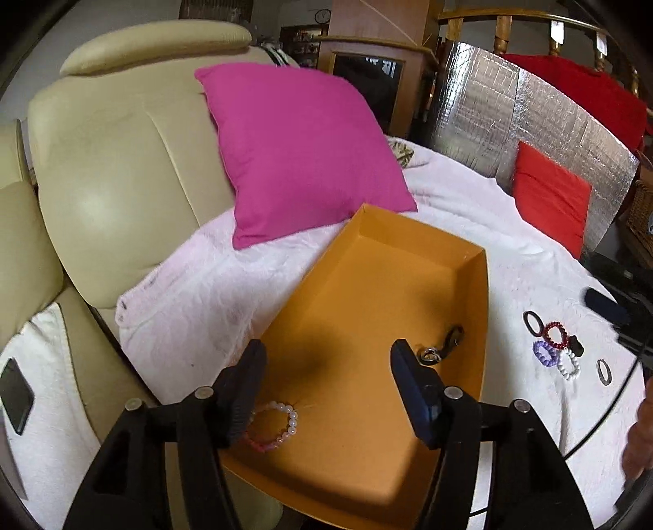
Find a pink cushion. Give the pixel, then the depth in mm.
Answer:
(302, 155), 349 mm

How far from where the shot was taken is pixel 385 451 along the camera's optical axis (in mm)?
187

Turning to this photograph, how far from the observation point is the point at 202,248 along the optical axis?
34.2 centimetres

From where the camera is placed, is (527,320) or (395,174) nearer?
(527,320)

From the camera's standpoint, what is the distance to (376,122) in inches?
18.67

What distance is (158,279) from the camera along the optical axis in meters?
0.305

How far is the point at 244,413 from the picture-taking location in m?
0.079

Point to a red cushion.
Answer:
[551,200]

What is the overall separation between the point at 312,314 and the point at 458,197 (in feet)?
1.717

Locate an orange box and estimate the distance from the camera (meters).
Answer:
[388, 285], 0.330 meters

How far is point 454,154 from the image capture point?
910mm

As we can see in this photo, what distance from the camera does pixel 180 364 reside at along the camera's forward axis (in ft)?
0.809

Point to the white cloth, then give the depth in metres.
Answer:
[531,253], 0.483 metres

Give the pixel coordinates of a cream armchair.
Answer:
[114,171]

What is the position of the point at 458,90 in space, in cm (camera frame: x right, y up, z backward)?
(54.9, 78.8, -70.8)

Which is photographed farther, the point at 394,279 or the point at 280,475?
the point at 394,279

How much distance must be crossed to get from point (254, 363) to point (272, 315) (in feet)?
0.627

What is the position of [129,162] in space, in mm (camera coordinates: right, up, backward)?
(-300, 180, -261)

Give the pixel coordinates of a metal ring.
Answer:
(445, 347)

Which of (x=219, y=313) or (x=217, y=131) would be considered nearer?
(x=219, y=313)

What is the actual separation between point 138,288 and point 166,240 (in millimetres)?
85

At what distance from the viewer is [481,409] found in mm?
62

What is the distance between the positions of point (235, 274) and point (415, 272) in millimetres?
257
